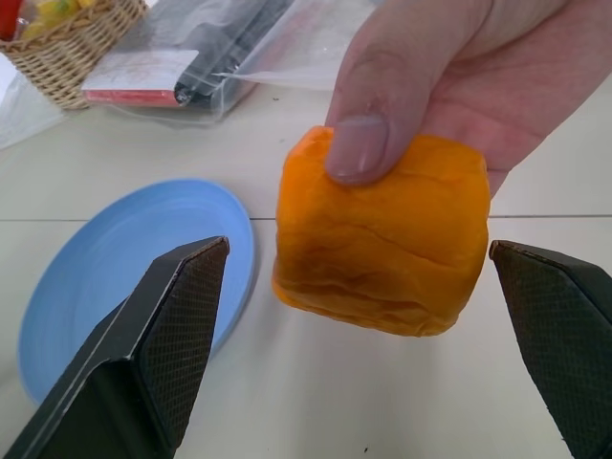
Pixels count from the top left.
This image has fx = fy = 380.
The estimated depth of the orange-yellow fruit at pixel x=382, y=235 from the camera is 9.2 centimeters.
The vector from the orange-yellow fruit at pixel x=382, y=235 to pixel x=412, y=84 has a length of 3.5 centimeters.
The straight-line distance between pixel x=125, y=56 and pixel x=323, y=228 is 49.9 centimeters.
